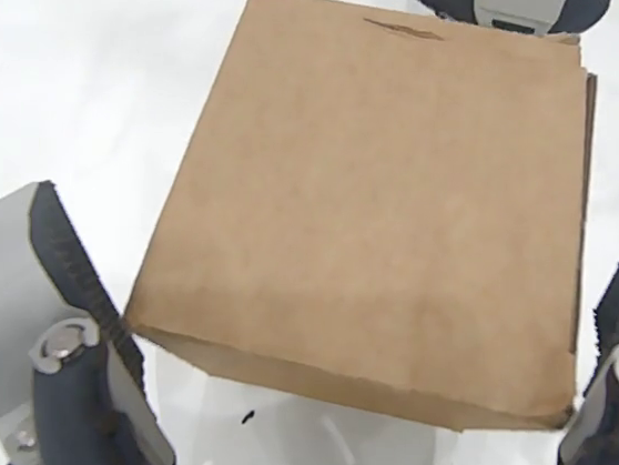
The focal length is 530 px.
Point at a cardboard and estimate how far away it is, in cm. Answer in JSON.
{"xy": [372, 221], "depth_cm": 10.0}
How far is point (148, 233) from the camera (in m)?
0.180
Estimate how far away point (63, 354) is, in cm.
7.5
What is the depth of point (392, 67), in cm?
11.6
